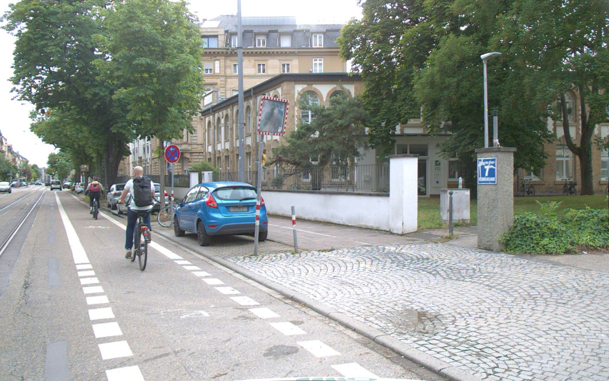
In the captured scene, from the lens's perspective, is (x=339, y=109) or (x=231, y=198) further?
(x=339, y=109)

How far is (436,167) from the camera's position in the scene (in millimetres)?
31720

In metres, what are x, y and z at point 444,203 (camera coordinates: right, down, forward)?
(3.80, 0.41, 14.40)

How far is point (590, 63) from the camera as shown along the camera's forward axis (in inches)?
563

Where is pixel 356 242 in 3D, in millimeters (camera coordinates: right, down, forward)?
(1080, 1199, 11796)

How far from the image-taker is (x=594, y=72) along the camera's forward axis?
14056 millimetres

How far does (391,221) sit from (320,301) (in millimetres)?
6872

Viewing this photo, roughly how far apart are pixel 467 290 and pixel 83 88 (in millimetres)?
33216

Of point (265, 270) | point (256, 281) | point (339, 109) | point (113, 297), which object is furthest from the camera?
point (339, 109)

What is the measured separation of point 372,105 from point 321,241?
15.9m

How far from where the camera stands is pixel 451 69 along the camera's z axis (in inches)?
742

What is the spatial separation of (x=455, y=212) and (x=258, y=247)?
597 centimetres

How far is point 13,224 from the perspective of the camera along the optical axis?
18.5 m

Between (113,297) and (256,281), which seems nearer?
(113,297)

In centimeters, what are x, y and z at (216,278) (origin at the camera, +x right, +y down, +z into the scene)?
(-150, 139, 826)

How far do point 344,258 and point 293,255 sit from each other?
115 cm

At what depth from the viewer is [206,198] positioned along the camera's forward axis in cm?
1223

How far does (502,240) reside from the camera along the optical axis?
10.1 m

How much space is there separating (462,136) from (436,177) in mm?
9991

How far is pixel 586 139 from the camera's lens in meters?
28.0

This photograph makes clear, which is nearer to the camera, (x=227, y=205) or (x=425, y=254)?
(x=425, y=254)

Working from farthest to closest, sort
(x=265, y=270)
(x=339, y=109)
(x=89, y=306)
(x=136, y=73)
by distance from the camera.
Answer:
(x=339, y=109) > (x=136, y=73) > (x=265, y=270) > (x=89, y=306)

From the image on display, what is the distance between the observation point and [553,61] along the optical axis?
15787 millimetres
